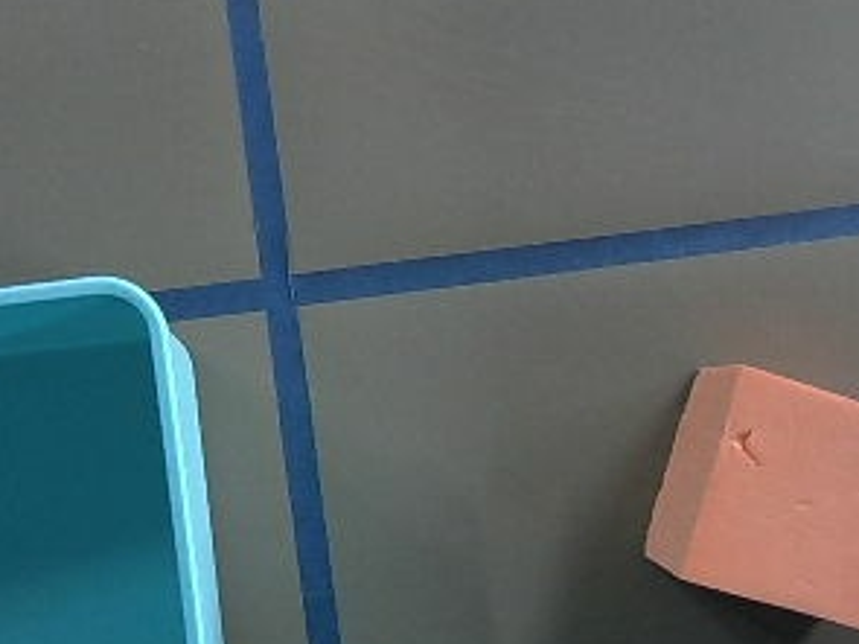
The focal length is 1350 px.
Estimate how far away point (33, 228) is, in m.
0.409
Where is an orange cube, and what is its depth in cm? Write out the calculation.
Pixel: (799, 488)
Endpoints: (768, 601), (827, 391)
Size in the image = sqrt((827 - 768)^2 + (601 - 391)^2) = 218 px
Physical size: about 5.9 cm
Distance from the camera = focal length * physical size / size in the image = 1350 * 5.9 / 218 = 36.5 cm
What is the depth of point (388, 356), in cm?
41.7
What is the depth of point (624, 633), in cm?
42.2
